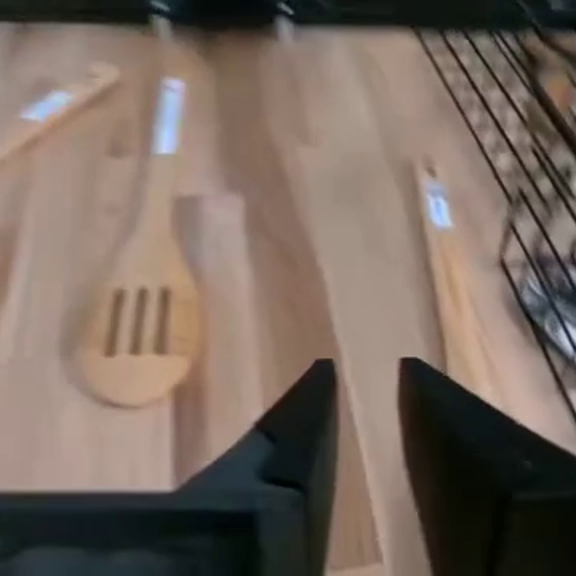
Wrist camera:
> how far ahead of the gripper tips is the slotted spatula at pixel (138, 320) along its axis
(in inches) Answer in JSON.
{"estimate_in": 5.9}
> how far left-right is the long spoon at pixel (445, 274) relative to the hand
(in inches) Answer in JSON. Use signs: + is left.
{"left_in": -2.4}
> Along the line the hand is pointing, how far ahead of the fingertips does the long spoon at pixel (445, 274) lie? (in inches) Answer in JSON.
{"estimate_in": 8.2}
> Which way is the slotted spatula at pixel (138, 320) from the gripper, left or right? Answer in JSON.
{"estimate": "left"}
